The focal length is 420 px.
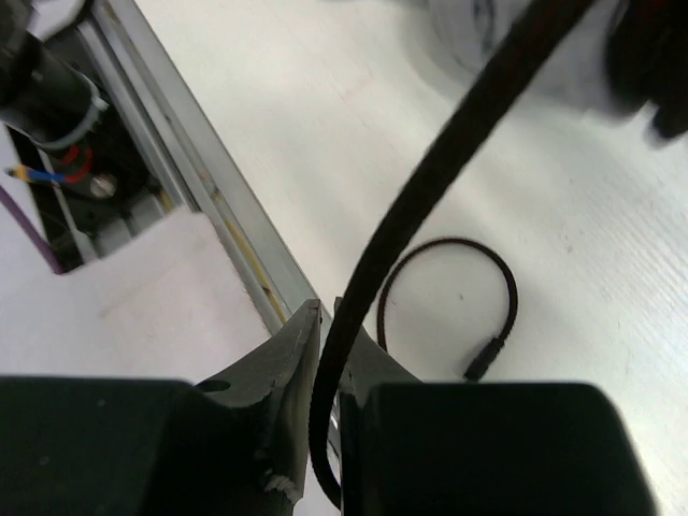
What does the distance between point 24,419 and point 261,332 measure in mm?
234

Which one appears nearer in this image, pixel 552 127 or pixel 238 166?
pixel 552 127

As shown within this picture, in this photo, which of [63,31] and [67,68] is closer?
[67,68]

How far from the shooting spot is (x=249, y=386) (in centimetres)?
7.4

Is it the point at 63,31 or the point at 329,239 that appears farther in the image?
the point at 63,31

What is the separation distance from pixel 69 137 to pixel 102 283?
11.2cm

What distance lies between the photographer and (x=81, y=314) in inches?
11.69

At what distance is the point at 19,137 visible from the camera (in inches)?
14.27

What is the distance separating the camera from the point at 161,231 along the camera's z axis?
0.30m

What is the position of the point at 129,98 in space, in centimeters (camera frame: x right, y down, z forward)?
(-17.9, -13.8, 34.8)

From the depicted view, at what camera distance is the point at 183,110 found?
33.7 centimetres

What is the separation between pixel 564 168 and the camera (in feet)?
0.81

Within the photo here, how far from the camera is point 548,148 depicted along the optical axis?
251mm

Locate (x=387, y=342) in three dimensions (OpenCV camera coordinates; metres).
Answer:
(0.025, 0.045, 0.243)

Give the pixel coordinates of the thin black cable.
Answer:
[430, 183]

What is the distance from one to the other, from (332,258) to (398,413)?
0.23m

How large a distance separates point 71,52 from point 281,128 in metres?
0.23

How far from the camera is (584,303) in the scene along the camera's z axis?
0.737ft
